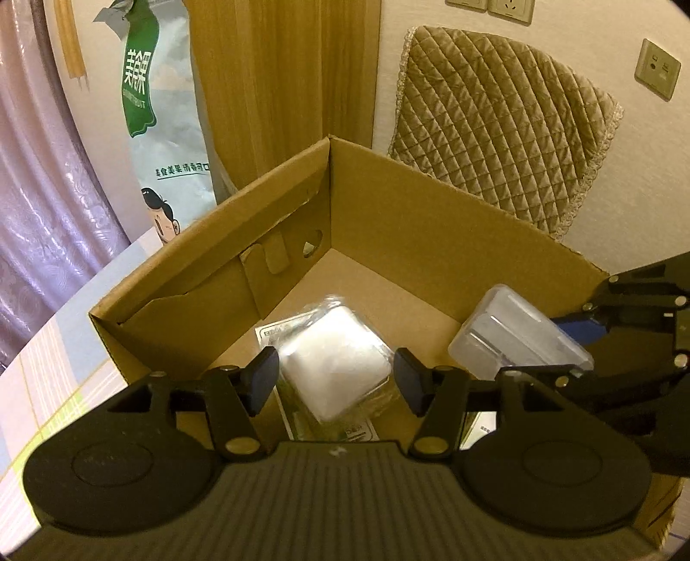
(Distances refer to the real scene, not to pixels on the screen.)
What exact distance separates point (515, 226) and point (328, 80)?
48.6 cm

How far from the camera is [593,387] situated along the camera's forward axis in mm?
100

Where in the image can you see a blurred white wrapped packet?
(337, 363)

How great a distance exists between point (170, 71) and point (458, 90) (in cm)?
53.3

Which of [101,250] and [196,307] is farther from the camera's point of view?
[101,250]

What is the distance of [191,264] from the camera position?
17.9cm

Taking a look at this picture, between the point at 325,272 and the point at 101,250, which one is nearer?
the point at 325,272

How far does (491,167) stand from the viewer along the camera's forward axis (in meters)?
0.537

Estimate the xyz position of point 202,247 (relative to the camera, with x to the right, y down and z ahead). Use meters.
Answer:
(-0.081, -0.017, 0.180)

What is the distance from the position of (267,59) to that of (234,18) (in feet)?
0.300

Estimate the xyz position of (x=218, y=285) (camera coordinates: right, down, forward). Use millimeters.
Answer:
(-82, 7, 210)

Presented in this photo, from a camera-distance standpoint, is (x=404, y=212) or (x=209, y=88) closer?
(x=404, y=212)

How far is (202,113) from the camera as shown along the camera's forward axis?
0.148 m

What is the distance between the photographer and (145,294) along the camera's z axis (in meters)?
0.159

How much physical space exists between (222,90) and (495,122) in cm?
45.6

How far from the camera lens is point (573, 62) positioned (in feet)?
1.153

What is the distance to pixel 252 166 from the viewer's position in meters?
0.482

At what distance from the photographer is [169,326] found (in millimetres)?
189
